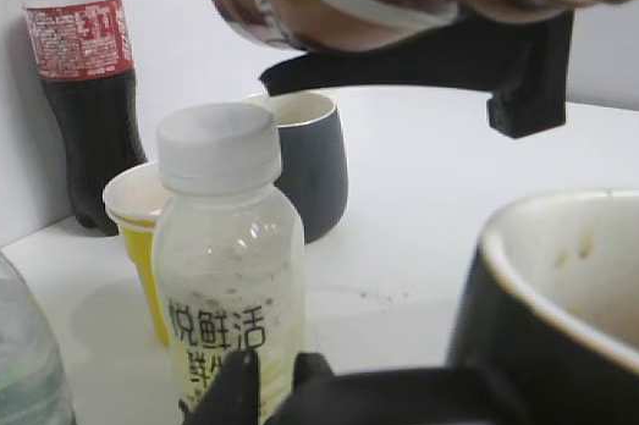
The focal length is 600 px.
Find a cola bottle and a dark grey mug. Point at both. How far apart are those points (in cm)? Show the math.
Cola bottle: pixel (75, 16), depth ≈ 37.3 cm
Dark grey mug: pixel (314, 178), depth ≈ 38.6 cm
Difference in the image plane ≈ 17.9 cm
Depth difference = 38.6 - 37.3 = 1.3 cm
Straight-line distance = √(difference in the image plane² + depth difference²) = √(17.9² + 1.3²) = 17.9 cm
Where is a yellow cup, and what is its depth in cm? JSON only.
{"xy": [135, 197], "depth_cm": 30.5}
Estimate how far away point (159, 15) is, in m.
0.503
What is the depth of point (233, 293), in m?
0.184
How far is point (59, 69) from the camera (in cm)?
38.7
